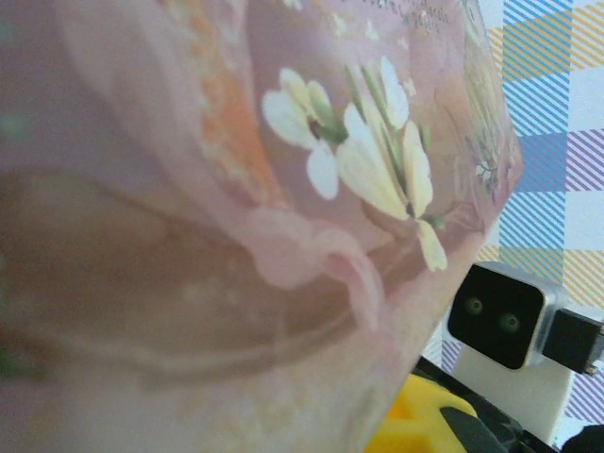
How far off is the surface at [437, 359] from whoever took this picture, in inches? approximately 23.1 inches
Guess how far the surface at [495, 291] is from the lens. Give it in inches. approximately 6.9 inches
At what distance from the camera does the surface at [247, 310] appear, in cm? approximately 5.6 centimetres
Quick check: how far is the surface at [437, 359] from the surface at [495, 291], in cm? approximately 46.8 centimetres
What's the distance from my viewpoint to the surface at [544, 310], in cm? approximately 15.8 centimetres
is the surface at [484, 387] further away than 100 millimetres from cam yes
